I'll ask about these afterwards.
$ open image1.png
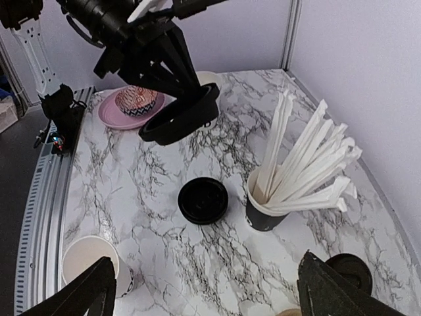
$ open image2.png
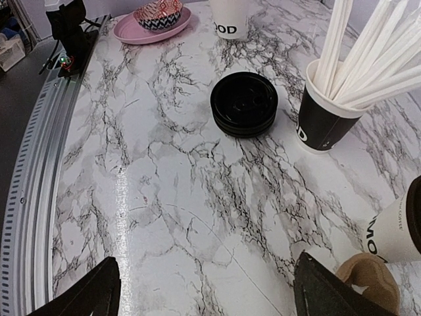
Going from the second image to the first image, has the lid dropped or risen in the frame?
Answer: dropped
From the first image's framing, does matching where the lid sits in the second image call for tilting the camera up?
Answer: no
